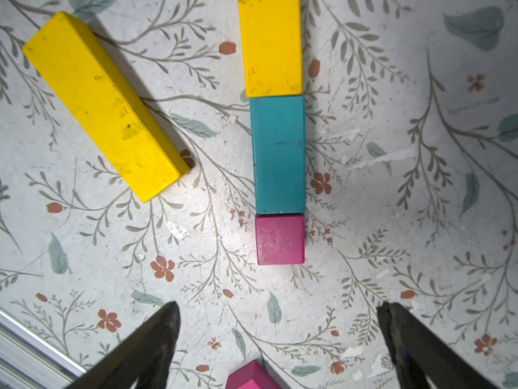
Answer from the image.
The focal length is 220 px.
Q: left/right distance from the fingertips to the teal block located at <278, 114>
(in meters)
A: From here, 0.005 m left.
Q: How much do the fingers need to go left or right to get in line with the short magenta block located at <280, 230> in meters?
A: Approximately 0.005 m left.
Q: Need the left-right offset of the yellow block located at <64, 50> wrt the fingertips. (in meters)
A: About 0.111 m left, I think.
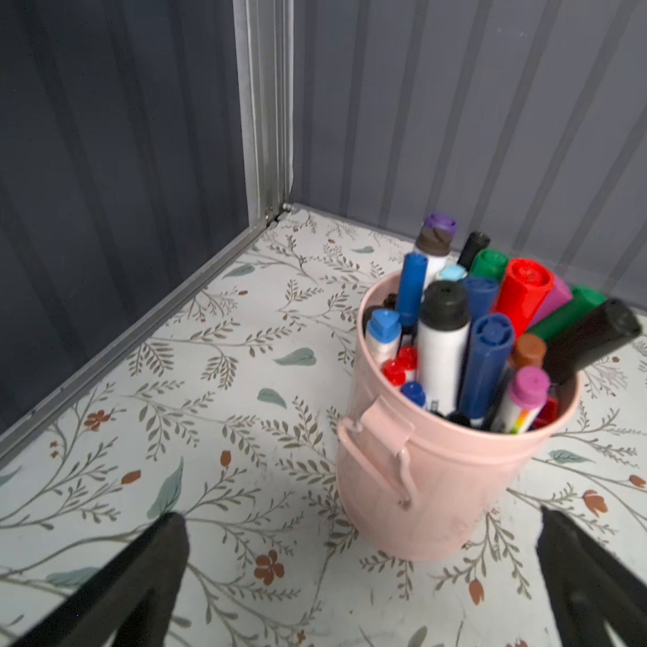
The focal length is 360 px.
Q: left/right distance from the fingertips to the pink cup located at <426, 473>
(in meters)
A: From here, 0.026 m right.
